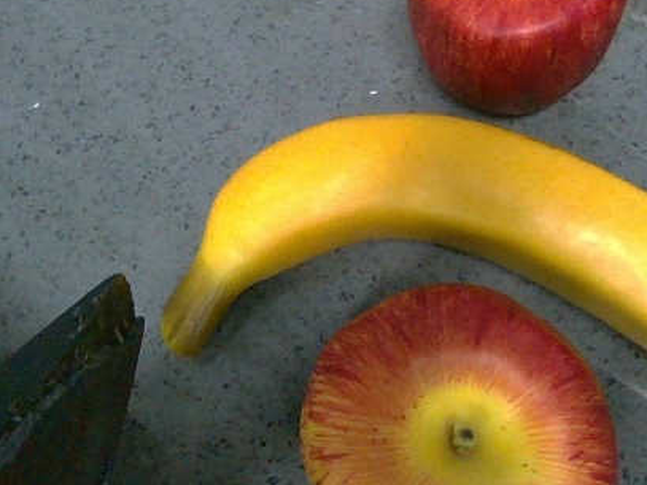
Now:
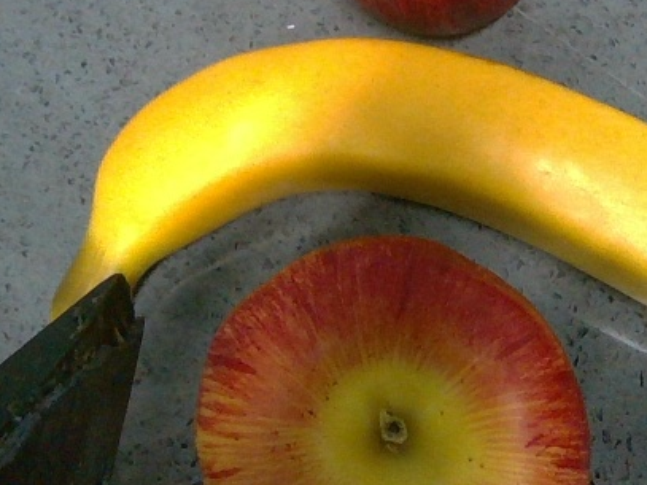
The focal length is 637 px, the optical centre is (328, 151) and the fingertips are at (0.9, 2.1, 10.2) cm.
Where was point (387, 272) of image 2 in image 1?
[467, 313]
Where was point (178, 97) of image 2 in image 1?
[285, 150]
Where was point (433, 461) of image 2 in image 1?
[495, 464]
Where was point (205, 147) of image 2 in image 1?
[306, 194]
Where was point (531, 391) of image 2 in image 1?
[576, 417]
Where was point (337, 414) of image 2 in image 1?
[422, 420]
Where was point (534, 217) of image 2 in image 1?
[579, 279]
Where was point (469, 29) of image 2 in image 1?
[529, 111]
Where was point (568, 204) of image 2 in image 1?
[608, 271]
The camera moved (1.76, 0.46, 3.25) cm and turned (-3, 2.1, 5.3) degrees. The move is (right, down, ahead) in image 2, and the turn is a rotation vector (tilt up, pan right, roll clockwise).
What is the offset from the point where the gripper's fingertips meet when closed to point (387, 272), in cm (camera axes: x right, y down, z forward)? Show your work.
Match in image 1: (467, 313)
Lens distortion: small
Without the rotation = (467, 313) rotated by (3, -2.1, -5.3) degrees = (454, 265)
Shift in x = 454 − 387 = 67 px
Pixels from centre = 454 − 328 = 126 px
Depth = (focal length × move right − pixels from centre × move ahead) ÷ shift = (637 × 1.76 − 126 × 3.25) ÷ 67 = (1121.12 − 409.5) ÷ 67 = 711.62 ÷ 67 = 10.6 cm
Right of the camera = (x − centre x) × depth ÷ focal length = (387 − 328) × 10.6 ÷ 637 = 1.0 cm
Down from the camera = (y − centre y) × depth ÷ focal length = (272 − 151) × 10.6 ÷ 637 = 2.0 cm
From the fingertips = (right, down, depth) − fingertips = (1.0, 2.0, 10.6) − (0.9, 2.1, 10.2) = (0.1, -0.1, 0.4) cm
Between the fingers? yes
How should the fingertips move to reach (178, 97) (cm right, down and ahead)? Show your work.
Match in image 1: (285, 150)
Lens distortion: small
Without the rotation = (285, 150) rotated by (3, -2.1, -5.3) degrees = (260, 122)
Shift in x = 260 − 178 = 82 px
Pixels from centre = 260 − 328 = -68 px
Depth = (focal length × move right − pixels from centre × move ahead) ÷ shift = (637 × 1.76 − (-68) × 3.25) ÷ 82 = (1121.12 − (-221)) ÷ 82 = 1342.12 ÷ 82 = 16.4 cm
Right of the camera = (x − centre x) × depth ÷ focal length = (178 − 328) × 16.4 ÷ 637 = -3.9 cm
Down from the camera = (y − centre y) × depth ÷ focal length = (97 − 151) × 16.4 ÷ 637 = -1.4 cm
From the fingertips = (right, down, depth) − fingertips = (-3.9, -1.4, 16.4) − (0.9, 2.1, 10.2) = (-4.8, -3.5, 6.2) cm
Between the fingers? no
